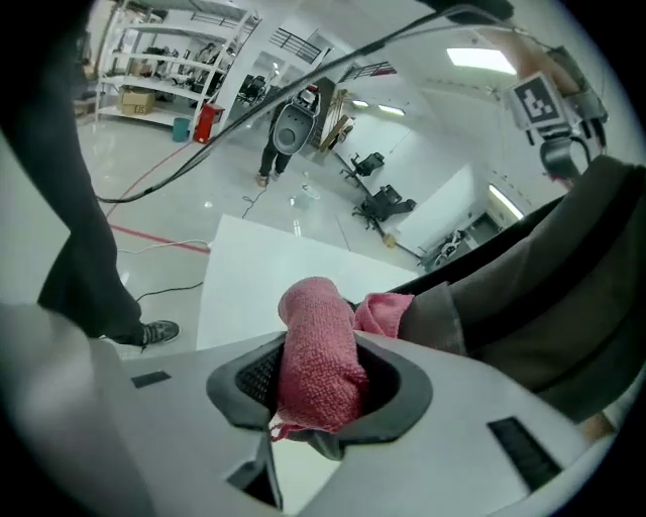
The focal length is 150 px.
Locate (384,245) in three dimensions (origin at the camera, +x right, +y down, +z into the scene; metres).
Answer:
(1.357, -0.225, 3.100)

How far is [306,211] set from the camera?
2.14 meters

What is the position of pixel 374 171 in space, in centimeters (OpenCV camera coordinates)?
(154.0, -239.6, 383.7)

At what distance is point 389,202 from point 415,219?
71.2 cm

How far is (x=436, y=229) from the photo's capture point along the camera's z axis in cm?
344.2

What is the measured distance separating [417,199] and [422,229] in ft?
2.96

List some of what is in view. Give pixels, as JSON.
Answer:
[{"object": "rolled pink cloth", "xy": [318, 353]}]

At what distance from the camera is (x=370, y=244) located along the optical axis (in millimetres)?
2741

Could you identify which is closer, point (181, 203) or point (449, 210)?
point (181, 203)

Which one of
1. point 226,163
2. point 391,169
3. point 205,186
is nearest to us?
point 205,186

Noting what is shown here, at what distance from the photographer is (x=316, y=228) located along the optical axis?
6.756 feet

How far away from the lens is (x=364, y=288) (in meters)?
0.38

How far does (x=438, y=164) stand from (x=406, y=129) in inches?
65.26

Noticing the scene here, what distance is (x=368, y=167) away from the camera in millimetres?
3690

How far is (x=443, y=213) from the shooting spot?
9.797 feet

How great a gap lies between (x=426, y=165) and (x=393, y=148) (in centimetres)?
124.5

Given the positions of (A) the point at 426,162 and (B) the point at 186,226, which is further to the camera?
(A) the point at 426,162

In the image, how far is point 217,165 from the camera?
154.7 centimetres
